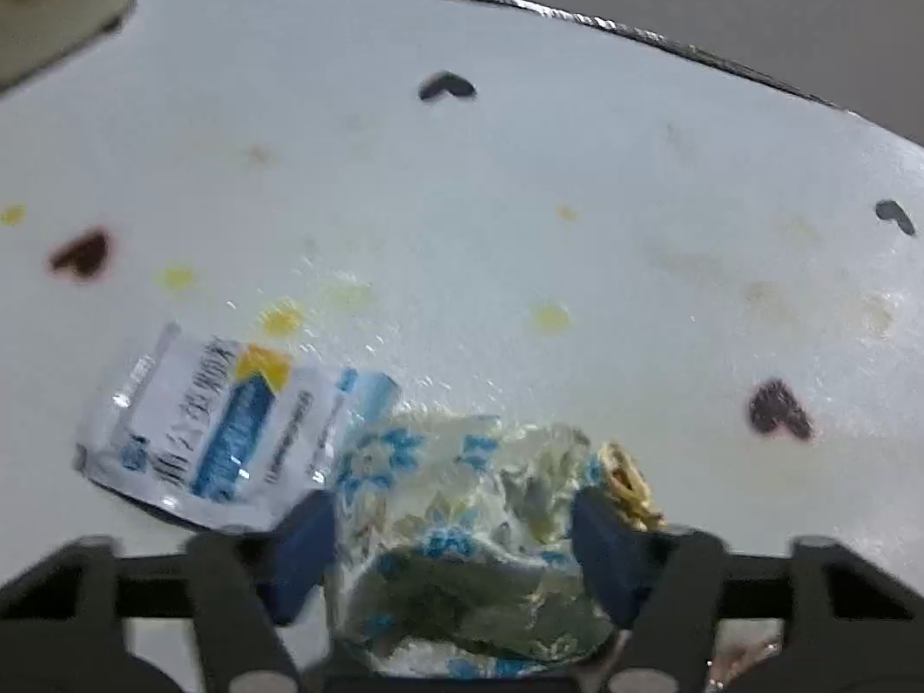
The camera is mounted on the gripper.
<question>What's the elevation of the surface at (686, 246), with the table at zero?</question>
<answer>about 0.0 inches</answer>
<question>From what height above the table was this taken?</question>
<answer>about 7.7 inches</answer>
